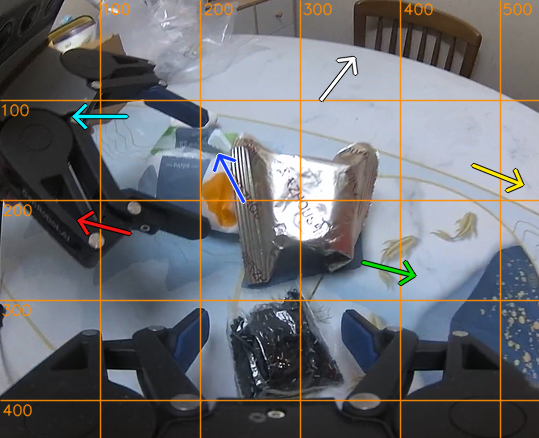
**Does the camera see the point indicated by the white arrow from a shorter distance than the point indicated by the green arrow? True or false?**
false

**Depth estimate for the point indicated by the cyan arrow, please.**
13.4 cm

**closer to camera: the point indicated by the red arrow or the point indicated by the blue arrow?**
the point indicated by the red arrow

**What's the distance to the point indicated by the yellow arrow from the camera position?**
23.9 cm

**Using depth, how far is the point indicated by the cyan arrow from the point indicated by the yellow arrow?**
39.1 cm

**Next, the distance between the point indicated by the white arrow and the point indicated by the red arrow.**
46.9 cm

